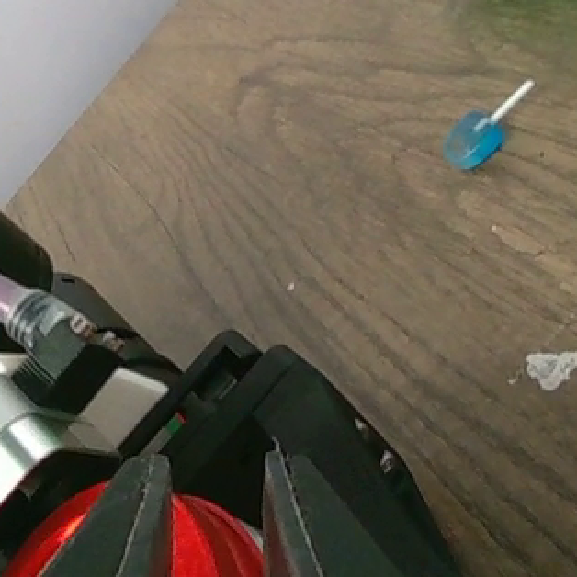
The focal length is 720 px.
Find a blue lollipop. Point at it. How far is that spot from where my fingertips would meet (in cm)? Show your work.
Where the fingertips would meet: pixel (216, 497), depth ≈ 9.5 cm
Blue lollipop: pixel (475, 138), depth ≈ 27.3 cm
Ahead = object depth - fingertip depth = 27.3 - 9.5 = 17.8 cm
Right of the fingertips ≈ 10.2 cm
Down from the fingertips ≈ -7.3 cm
Straight-line distance = √(ahead² + right² + down²) = √(17.8² + 10.2² + (-7.3)²) = 21.8 cm
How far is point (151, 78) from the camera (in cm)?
56.9
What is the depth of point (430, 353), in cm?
24.3
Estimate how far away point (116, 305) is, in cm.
41.1
